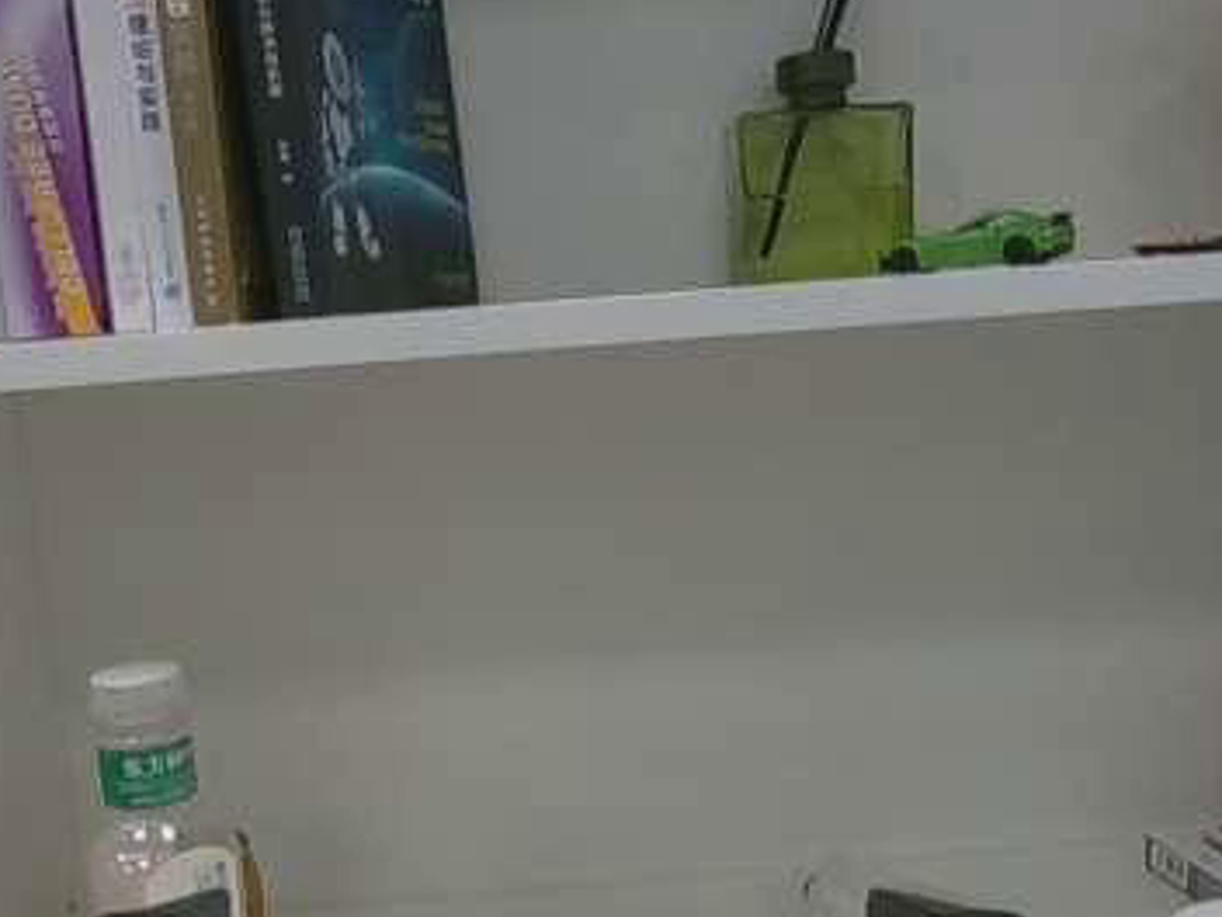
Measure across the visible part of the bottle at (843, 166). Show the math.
Real span ≈ 9.0 cm
Edges: (734, 166), (911, 166)
Apparent span = 911 − 734 = 177 px
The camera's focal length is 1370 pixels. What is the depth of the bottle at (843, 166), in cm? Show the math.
Distance from the camera = focal length × real span ÷ apparent span = 1370 × 9.0 ÷ 177 = 69.7 cm
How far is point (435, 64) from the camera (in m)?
0.69
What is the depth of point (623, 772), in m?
0.81
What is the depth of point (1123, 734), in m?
0.81
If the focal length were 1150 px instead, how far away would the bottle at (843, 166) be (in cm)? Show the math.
Distance from the camera = focal length × real span ÷ apparent span = 1150 × 9.0 ÷ 177 = 58.5 cm
